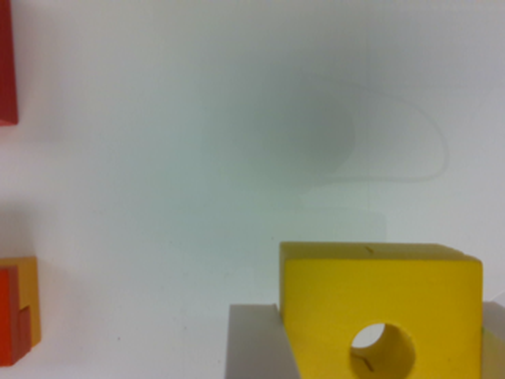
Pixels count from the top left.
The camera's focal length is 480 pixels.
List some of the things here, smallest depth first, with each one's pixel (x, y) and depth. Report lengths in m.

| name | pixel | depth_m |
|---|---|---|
| red block | [14, 322] | 0.203 |
| orange block | [19, 302] | 0.207 |
| red block | [8, 98] | 0.215 |

